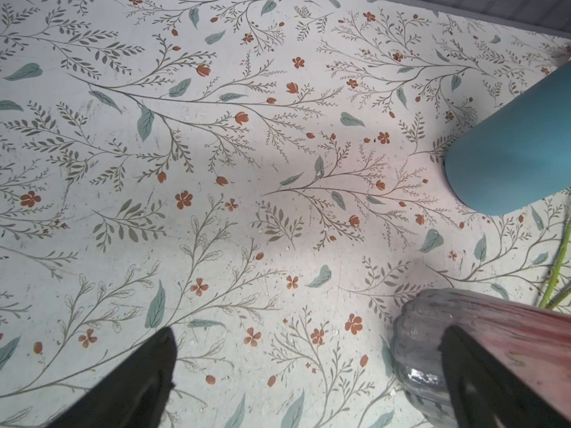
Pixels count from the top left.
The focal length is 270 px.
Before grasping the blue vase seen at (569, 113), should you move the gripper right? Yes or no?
yes
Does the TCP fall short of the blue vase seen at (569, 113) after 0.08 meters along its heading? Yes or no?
yes
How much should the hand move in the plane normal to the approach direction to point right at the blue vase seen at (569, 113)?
0.198 meters right, then 0.043 meters up
